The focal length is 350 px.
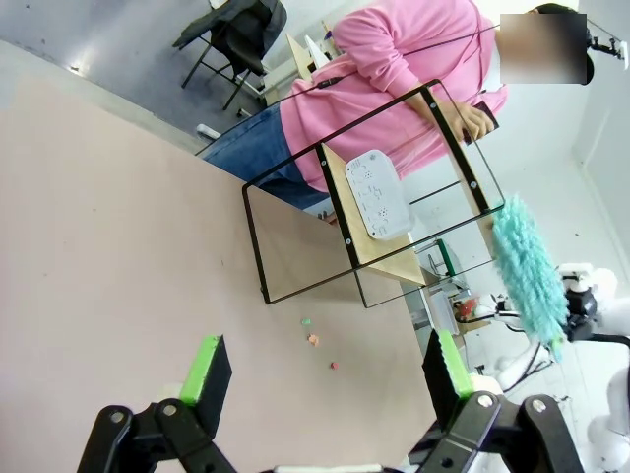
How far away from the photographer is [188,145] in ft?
5.157

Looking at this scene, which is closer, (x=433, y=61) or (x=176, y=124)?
(x=433, y=61)

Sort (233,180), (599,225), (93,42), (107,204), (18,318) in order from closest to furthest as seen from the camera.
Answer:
(18,318)
(107,204)
(233,180)
(93,42)
(599,225)

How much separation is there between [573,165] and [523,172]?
26.46 inches

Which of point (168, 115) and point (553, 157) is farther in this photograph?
point (553, 157)

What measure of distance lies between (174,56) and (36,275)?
6.275 feet

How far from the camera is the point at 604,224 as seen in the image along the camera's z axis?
10.112 feet

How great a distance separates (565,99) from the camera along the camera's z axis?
259.8 cm

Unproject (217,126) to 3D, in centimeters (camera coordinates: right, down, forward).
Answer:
(-57.3, -69.7, 179.7)

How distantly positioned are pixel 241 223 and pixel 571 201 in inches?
161.93

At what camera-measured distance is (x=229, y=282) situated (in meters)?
0.467

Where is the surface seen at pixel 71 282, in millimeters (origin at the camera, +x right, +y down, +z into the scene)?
(-222, 24, 261)

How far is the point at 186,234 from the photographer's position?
43.0 cm

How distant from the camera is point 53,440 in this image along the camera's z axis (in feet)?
0.605

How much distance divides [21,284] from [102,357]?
9.6 cm

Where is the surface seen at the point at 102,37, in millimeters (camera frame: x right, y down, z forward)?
(-993, -981, 1179)

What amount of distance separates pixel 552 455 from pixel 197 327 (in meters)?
0.373

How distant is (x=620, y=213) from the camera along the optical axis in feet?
9.252

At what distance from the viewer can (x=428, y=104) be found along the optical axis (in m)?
0.452

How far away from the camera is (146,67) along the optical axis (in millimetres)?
1408

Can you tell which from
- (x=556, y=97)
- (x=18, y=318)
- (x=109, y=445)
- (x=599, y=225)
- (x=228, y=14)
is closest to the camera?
(x=109, y=445)

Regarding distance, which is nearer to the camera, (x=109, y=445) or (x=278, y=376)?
(x=109, y=445)

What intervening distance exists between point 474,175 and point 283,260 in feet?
1.153
